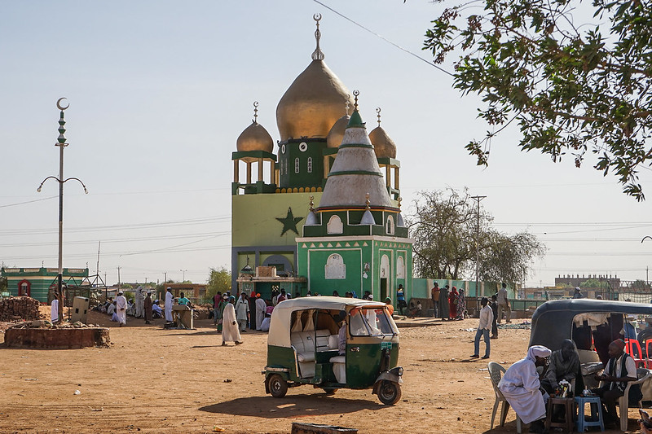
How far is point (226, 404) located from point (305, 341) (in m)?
1.67

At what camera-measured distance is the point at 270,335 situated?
536 inches

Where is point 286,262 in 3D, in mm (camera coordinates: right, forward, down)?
(-2151, 46500, 2484)

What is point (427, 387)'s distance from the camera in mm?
14758

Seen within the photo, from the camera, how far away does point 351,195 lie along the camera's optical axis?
133 ft

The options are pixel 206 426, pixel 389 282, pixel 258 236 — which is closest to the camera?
pixel 206 426

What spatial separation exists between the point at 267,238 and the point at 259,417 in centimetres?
3582

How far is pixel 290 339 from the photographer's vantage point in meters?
13.3

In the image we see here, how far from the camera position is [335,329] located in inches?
550

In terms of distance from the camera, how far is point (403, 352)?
21953mm

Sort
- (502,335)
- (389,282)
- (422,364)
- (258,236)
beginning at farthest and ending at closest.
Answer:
(258,236) > (389,282) > (502,335) > (422,364)

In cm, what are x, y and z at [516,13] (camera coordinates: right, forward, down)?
(213, 958, -228)

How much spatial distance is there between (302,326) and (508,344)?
1179cm

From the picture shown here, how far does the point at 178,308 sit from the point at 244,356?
38.2ft

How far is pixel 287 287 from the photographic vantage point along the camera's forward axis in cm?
4003

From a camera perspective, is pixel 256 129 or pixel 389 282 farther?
pixel 256 129

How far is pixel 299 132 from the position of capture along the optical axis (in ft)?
159

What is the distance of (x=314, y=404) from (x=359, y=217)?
90.7ft

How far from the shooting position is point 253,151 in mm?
49156

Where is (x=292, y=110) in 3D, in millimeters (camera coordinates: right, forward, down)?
(-1860, 48156, -6017)

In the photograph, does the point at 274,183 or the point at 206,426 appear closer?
the point at 206,426

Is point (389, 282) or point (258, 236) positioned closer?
point (389, 282)

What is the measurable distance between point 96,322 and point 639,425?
2696 cm
